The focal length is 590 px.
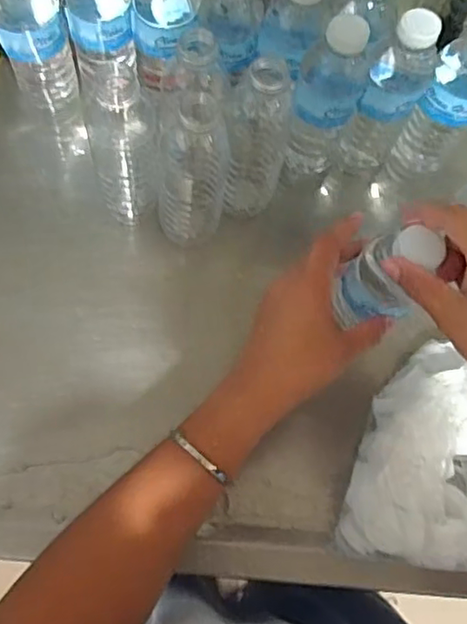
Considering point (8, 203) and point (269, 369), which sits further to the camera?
point (8, 203)

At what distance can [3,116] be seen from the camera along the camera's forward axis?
1.931ft

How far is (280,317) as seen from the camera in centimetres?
40.4

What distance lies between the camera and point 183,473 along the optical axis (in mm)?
379

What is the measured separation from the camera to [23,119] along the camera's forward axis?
1.931ft

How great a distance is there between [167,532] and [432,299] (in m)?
0.214

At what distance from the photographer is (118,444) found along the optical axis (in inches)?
19.58

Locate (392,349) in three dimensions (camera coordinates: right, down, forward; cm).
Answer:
(15.2, 3.5, 57.6)

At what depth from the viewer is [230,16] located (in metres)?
0.496

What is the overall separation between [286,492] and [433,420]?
0.131 metres

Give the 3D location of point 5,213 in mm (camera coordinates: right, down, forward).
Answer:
(-227, -98, 569)

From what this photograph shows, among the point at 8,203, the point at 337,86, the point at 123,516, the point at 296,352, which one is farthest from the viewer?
the point at 8,203

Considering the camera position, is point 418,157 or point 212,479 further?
point 418,157

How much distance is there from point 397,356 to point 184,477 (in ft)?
0.909

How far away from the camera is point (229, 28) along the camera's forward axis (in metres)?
0.499

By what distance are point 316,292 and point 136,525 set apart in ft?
0.613

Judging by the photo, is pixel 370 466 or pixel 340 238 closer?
pixel 340 238

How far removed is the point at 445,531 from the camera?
445mm

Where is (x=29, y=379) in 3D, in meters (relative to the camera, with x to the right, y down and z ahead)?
(-0.181, 0.060, 0.514)

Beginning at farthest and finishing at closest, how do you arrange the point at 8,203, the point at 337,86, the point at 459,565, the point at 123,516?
the point at 8,203 → the point at 337,86 → the point at 459,565 → the point at 123,516

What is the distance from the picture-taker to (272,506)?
488 millimetres

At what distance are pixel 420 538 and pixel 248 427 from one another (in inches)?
5.99

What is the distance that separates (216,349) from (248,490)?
0.440 ft
